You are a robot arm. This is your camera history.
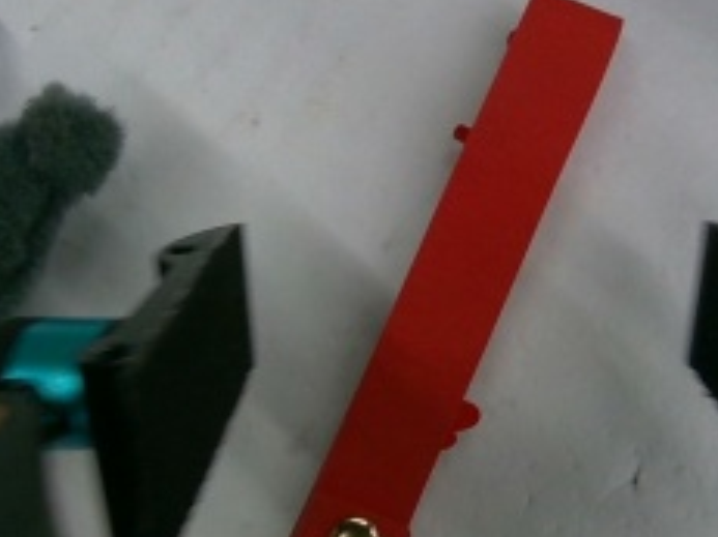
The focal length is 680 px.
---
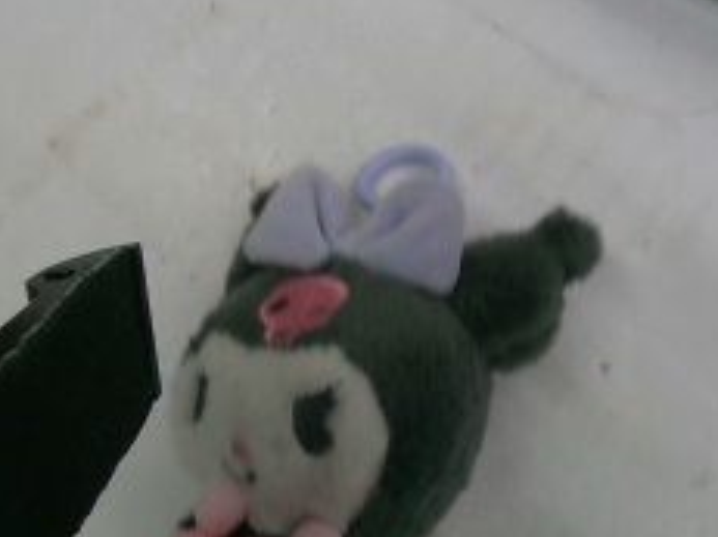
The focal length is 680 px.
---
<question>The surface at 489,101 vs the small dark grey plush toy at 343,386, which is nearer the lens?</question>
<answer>the small dark grey plush toy at 343,386</answer>
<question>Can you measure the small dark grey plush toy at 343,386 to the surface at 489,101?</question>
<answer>My estimate is 11 centimeters.</answer>
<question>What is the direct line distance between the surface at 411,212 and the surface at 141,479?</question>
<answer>The distance is about 10 centimeters.</answer>
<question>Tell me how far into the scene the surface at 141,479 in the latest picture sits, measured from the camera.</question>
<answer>Estimated at 18 centimeters.</answer>
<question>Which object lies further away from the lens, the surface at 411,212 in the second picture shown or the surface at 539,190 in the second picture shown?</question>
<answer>The surface at 539,190 in the second picture shown, by depth.</answer>
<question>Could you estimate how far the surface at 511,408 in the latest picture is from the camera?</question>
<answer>Around 16 centimeters.</answer>
